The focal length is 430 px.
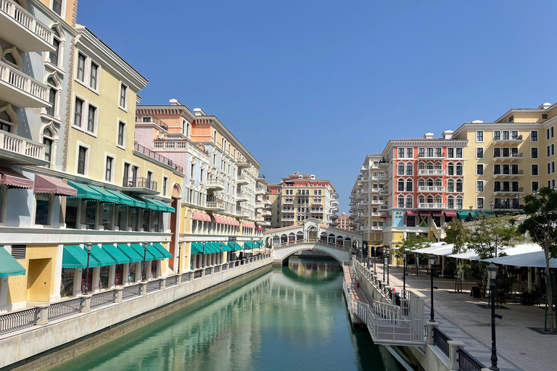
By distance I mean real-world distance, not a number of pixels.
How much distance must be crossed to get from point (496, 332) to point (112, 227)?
2182cm

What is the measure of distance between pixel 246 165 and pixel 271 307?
35023 millimetres

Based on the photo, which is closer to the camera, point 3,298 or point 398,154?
point 3,298

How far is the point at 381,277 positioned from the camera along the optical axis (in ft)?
133

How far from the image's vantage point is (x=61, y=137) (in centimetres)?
2206

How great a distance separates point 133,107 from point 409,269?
36487mm

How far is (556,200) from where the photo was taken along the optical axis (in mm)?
16562

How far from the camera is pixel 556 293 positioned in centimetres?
1741

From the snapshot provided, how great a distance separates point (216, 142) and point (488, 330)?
41.9m

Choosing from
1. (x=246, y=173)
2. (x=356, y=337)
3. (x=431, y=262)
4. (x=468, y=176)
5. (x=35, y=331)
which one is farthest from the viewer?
(x=246, y=173)

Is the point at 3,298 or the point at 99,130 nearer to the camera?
the point at 3,298

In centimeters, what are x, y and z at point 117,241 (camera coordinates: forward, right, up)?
(2786, -1031, -361)

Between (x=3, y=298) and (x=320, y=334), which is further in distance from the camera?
(x=320, y=334)

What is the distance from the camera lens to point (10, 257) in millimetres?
17391

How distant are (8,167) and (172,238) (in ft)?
75.6

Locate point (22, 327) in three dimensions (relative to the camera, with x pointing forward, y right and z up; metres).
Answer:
(15.20, -8.95, -4.97)

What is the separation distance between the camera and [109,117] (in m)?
27.1

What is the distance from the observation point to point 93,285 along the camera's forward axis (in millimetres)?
25359

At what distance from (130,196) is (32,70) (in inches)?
456

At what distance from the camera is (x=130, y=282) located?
30188 mm

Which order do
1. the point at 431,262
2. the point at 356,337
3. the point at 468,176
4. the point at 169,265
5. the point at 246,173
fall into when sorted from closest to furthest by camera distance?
the point at 431,262
the point at 356,337
the point at 169,265
the point at 468,176
the point at 246,173

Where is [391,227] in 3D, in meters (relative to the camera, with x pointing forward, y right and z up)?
(62.91, 16.35, -6.05)

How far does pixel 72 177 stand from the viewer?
74.7 feet
